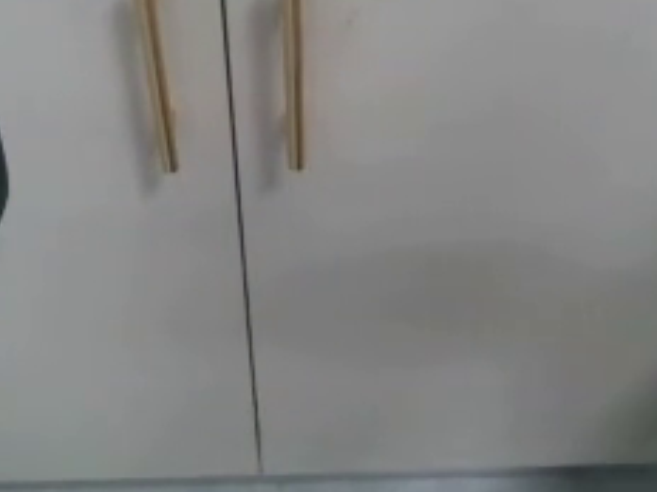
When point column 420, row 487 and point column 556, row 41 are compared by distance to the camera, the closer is point column 556, row 41.
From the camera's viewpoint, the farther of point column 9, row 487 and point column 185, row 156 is point column 9, row 487.
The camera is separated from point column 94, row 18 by 0.521 metres.
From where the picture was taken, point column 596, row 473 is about 1.108 metres away.
